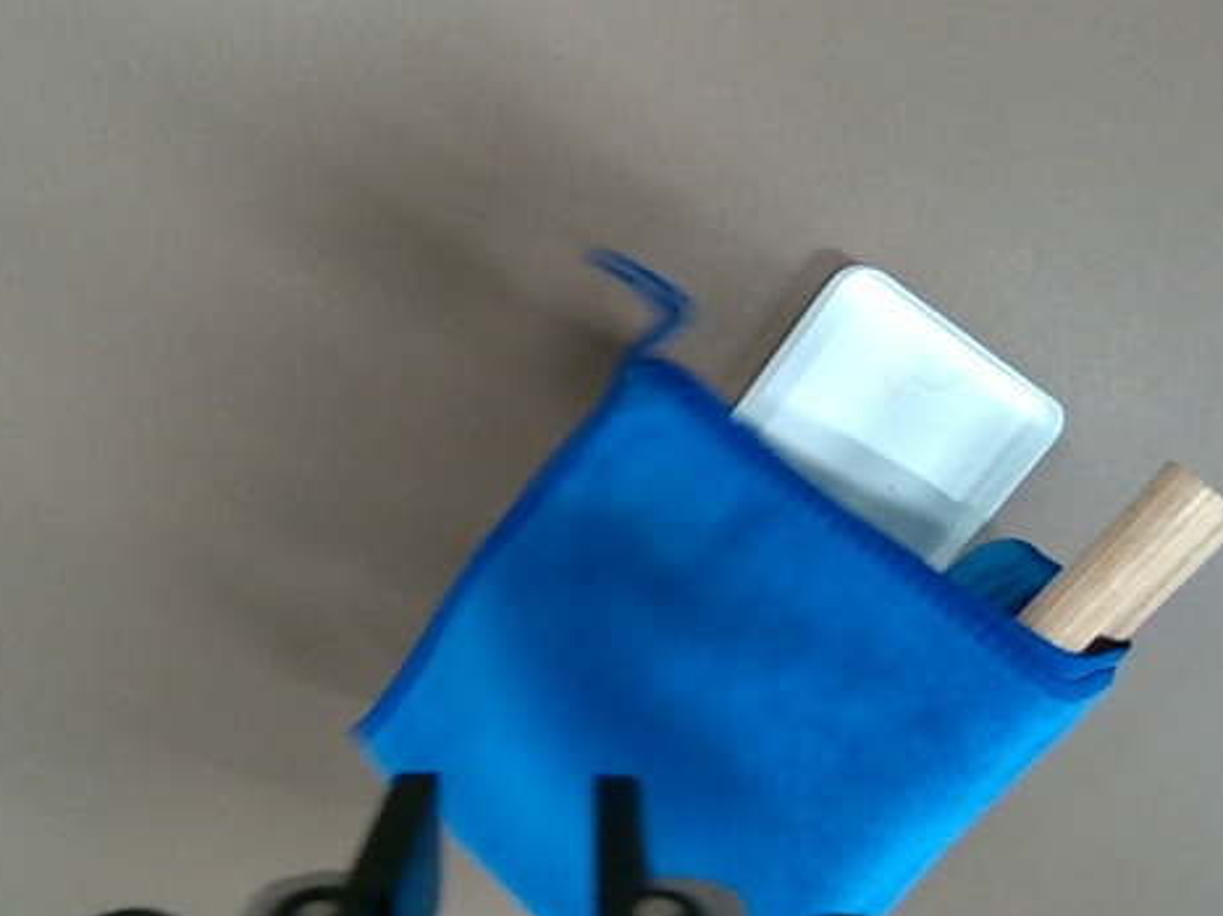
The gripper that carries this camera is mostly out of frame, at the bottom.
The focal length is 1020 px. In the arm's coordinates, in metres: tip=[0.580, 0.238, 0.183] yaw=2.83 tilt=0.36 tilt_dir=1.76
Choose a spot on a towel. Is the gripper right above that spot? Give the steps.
Towel: pixel (754, 691)
Where the gripper would land: (442, 464)
Offset right in the image ≈ 0.070 m
Offset up in the image ≈ -0.028 m
Image right, in the arm's axes = (cos(yaw), sin(yaw)) = (cos(2.83), sin(2.83)) = (-0.952, 0.307)
Image up, in the arm's axes = (-sin(yaw), cos(yaw)) = (-0.307, -0.952)
Move = offset right × image right + offset up × image up = 0.070 × (-0.952, 0.307) + (-0.028) × (-0.307, -0.952) = (-0.058, 0.048) m
New position = tip + move = (0.580, 0.238) + (-0.058, 0.048) = (0.522, 0.286) m
Distance to move = √((-0.058)² + 0.048²) = 0.075 m
Lined up (within 0.02 m)? 0.075 ≥ 0.02, so no
